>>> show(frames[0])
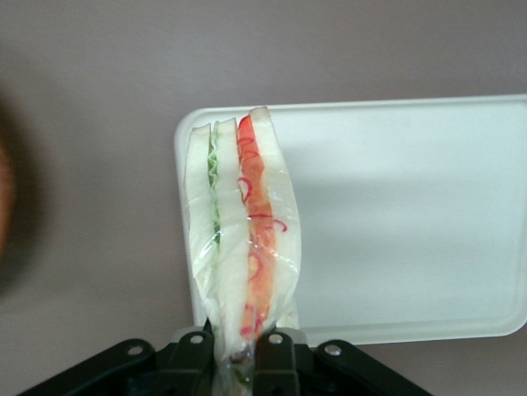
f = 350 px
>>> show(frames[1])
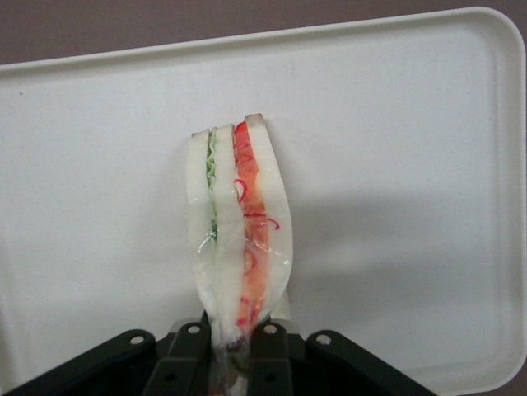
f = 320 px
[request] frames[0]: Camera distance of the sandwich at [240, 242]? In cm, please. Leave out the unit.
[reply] 14.6
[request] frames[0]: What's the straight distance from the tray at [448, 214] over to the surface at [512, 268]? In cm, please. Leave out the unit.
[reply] 10.1
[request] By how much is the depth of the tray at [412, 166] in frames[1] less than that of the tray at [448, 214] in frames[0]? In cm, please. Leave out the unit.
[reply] 14.2
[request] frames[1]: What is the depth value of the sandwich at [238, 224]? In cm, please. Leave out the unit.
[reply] 15.1
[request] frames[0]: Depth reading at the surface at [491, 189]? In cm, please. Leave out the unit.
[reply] 35.6
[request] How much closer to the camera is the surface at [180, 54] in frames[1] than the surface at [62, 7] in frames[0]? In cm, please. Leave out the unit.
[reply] 11.8
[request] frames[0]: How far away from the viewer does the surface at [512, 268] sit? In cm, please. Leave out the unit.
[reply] 37.4
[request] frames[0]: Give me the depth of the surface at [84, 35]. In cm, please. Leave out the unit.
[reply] 32.8
